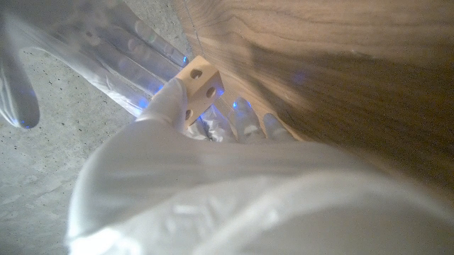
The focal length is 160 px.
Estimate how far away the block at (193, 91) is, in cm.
12.7
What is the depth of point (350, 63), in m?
0.092
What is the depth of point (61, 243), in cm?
89.8
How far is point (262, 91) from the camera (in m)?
0.216
